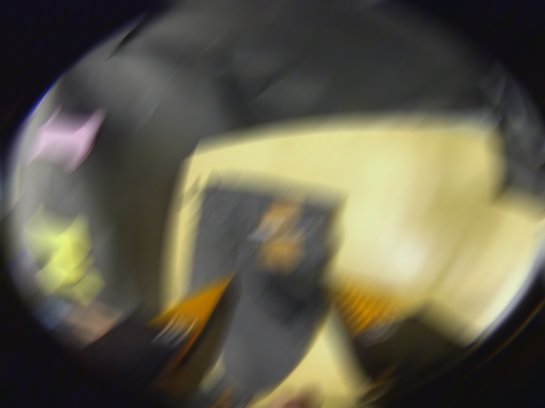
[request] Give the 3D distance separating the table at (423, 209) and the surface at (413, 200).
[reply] The distance of the table at (423, 209) from the surface at (413, 200) is about 12 millimeters.
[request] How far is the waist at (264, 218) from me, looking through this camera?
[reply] The camera is separated from the waist at (264, 218) by 203 millimeters.
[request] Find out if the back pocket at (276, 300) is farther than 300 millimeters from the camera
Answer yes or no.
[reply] No
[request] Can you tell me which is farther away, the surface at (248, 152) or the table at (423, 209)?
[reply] Comparing the table at (423, 209) and the surface at (248, 152), the more distant object is the surface at (248, 152).
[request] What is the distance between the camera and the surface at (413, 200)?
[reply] The surface at (413, 200) is at a depth of 106 millimeters.
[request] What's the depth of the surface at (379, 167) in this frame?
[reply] The distance from the camera to the surface at (379, 167) comes out to 129 millimeters.
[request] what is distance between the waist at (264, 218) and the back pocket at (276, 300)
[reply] Between the waist at (264, 218) and the back pocket at (276, 300), the distance is 107 millimeters.
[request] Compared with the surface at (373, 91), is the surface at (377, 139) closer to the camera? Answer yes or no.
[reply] Yes
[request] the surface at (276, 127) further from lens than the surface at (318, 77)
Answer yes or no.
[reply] Yes
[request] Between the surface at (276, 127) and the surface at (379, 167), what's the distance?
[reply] Between the surface at (276, 127) and the surface at (379, 167), the distance is 768 millimeters.
